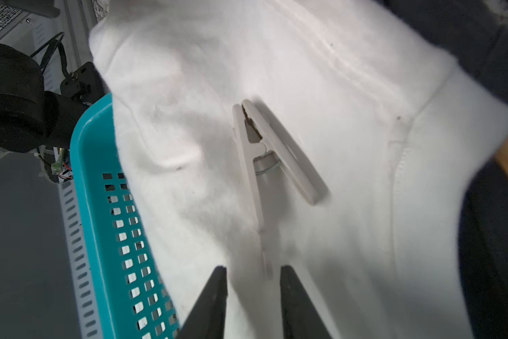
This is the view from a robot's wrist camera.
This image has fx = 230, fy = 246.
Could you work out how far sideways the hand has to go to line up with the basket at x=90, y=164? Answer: Left: 5.6 in.
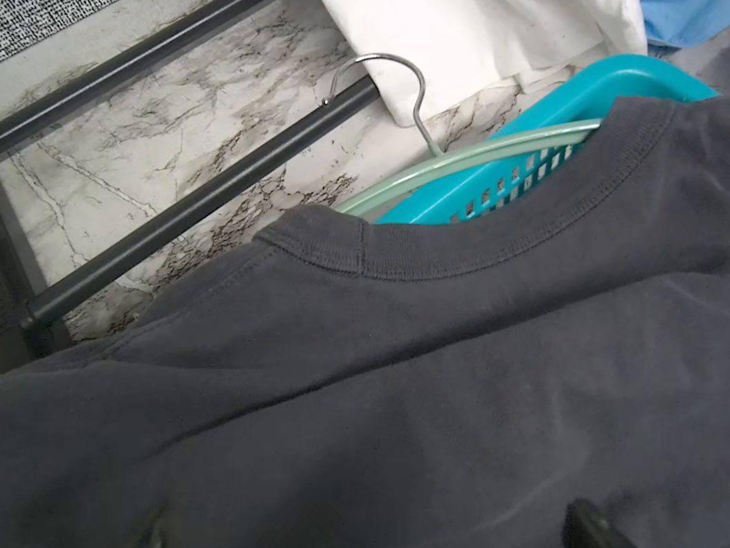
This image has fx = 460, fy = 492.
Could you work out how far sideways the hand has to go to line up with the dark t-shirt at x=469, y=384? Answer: Right: 1.6 in.
